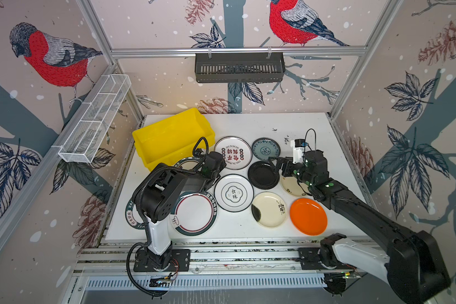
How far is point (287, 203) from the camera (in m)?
0.886
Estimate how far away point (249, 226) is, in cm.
82.4
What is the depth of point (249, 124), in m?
1.236
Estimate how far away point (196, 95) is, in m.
1.202
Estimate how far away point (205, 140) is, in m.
0.811
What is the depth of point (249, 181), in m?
0.945
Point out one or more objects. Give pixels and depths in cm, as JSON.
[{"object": "white wire mesh basket", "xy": [103, 102], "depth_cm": 87.3}, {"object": "white plate green clover motif", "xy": [233, 193], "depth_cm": 91.2}, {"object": "orange plate", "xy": [309, 216], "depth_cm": 83.9}, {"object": "cream plate black brushstroke", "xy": [269, 210], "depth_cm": 86.6}, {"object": "black glossy plate", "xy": [260, 175], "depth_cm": 96.8}, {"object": "aluminium base rail", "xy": [102, 265], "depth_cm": 74.0}]
